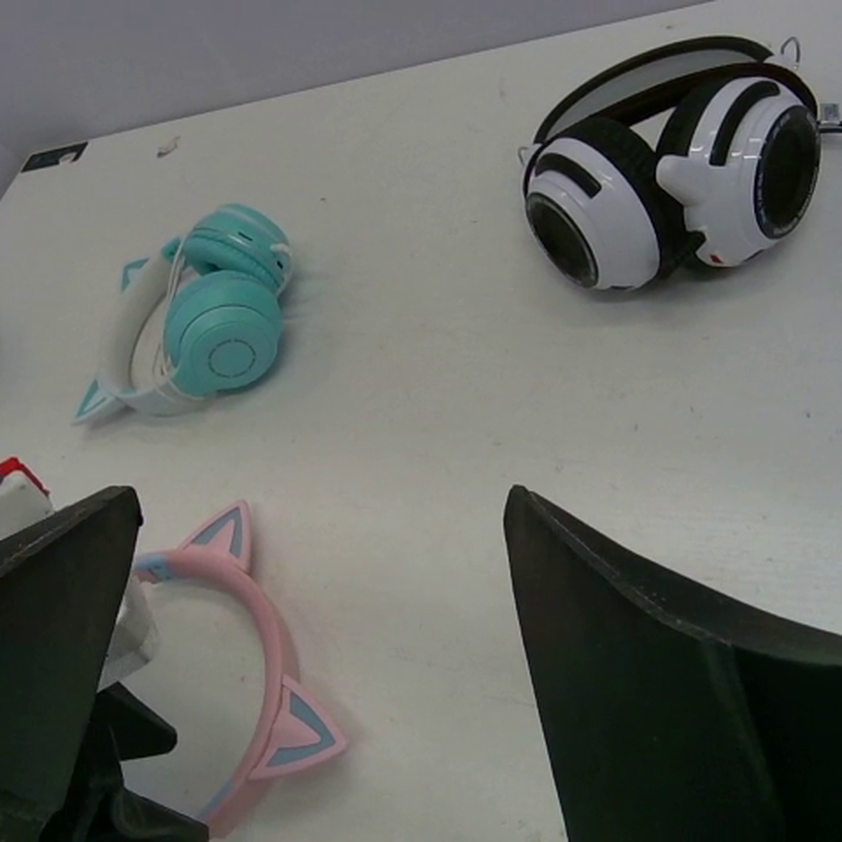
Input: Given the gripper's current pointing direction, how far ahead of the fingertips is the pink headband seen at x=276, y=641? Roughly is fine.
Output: 3in
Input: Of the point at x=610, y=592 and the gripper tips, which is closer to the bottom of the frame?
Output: the point at x=610, y=592
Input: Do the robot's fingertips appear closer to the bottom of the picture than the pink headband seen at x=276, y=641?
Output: no
